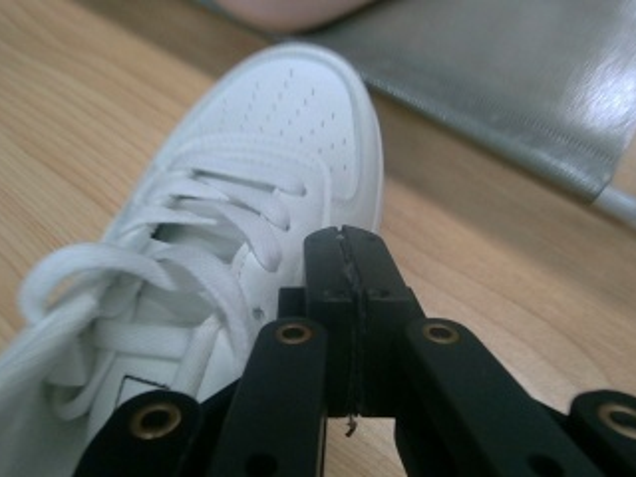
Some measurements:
Operator: is the camera less than 8.5 centimetres away from pixel (104, 227)
Robot: No
Operator: Pixel (293, 402) and pixel (629, 386): which one is nearer to the camera?
Robot: pixel (293, 402)
Operator: Estimate how far pixel (629, 386) lies from pixel (8, 126) in the physical scene. In cm, please. No need to be exact. Leave out the unit.
Robot: 33
Operator: the camera and pixel (92, 30) more than 36 centimetres apart?
Robot: No
Operator: Find the distance between pixel (567, 378) and the camera. In cm, please. No need to be exact. Leave out the unit.
Robot: 18
